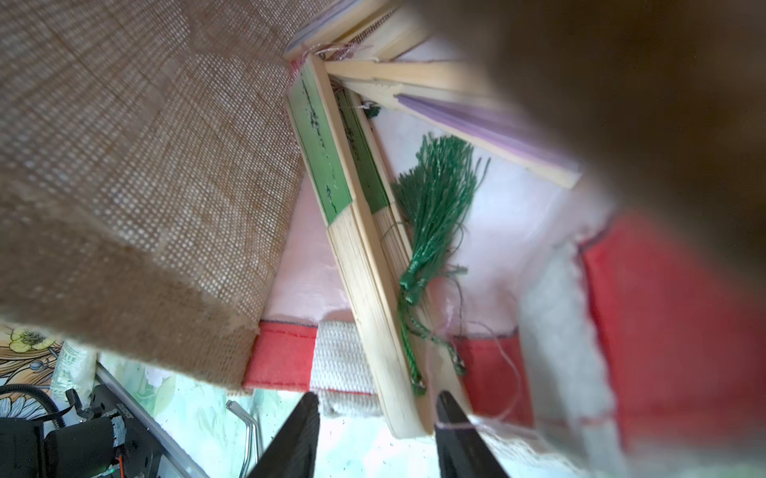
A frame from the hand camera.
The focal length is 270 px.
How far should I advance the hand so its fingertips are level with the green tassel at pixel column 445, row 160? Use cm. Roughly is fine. ~8cm
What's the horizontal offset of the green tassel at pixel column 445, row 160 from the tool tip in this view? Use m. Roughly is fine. right: 0.03m
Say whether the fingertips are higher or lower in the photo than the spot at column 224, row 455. higher
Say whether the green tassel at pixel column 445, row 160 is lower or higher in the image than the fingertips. higher
